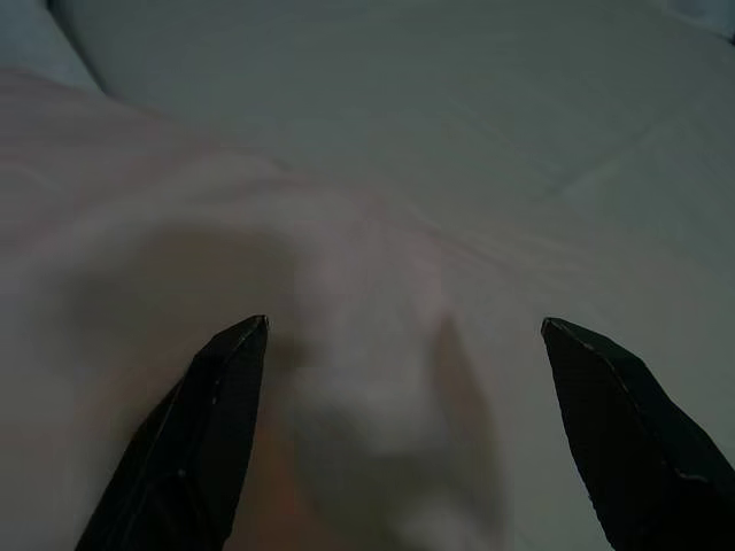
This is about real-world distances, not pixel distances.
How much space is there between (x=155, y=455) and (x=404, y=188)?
0.231 meters

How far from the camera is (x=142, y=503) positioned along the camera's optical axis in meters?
0.066

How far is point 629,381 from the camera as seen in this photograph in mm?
79

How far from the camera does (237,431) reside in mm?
86

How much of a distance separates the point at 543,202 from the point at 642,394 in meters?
0.268

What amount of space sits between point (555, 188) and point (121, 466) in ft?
1.099

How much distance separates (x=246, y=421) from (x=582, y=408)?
6.7 centimetres

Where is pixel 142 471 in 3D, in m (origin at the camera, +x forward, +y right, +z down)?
(0.067, -0.033, 0.029)

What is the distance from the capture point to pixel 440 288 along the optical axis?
19.9 centimetres

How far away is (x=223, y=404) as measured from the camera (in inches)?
3.18

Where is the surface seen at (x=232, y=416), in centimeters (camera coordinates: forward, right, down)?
(8.4, -2.5, 2.7)

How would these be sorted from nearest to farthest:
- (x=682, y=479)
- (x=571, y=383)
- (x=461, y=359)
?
1. (x=682, y=479)
2. (x=571, y=383)
3. (x=461, y=359)

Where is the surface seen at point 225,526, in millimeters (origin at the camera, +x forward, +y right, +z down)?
(80, -25, 44)

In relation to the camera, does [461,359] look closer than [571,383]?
No

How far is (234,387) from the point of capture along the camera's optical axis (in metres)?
0.087

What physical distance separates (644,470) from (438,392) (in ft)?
0.301

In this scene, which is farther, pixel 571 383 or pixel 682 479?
pixel 571 383

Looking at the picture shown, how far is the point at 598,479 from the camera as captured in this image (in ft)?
0.276

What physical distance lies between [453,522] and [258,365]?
0.267 feet

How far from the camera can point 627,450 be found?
7.6 centimetres

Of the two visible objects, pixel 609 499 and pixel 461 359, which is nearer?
pixel 609 499

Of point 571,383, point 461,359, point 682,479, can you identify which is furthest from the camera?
point 461,359

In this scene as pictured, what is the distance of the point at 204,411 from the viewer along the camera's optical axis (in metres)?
0.075
